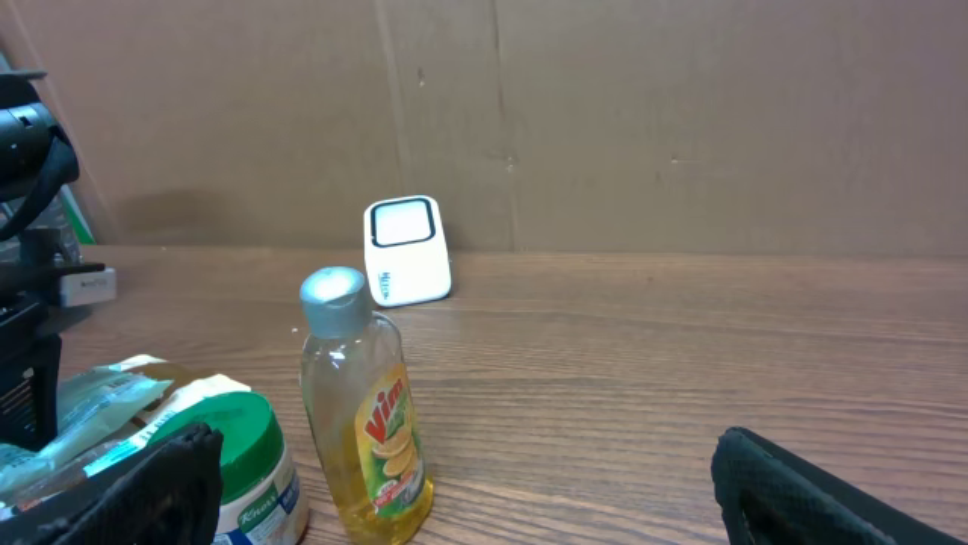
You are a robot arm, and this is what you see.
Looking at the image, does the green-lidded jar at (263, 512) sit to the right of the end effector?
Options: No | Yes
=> No
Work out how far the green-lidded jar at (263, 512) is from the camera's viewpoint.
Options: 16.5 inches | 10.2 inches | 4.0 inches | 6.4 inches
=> 10.2 inches
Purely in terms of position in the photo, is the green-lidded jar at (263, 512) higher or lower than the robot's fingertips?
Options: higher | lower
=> lower
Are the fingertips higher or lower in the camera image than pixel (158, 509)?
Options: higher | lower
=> higher
